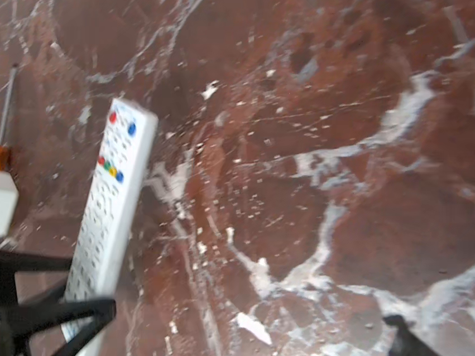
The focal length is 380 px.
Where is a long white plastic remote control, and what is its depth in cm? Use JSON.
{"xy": [130, 123], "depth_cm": 26.7}
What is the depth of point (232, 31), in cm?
27.7
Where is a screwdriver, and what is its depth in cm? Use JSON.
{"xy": [0, 150], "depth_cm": 46.9}
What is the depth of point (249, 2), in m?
0.27
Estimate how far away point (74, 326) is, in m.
0.28
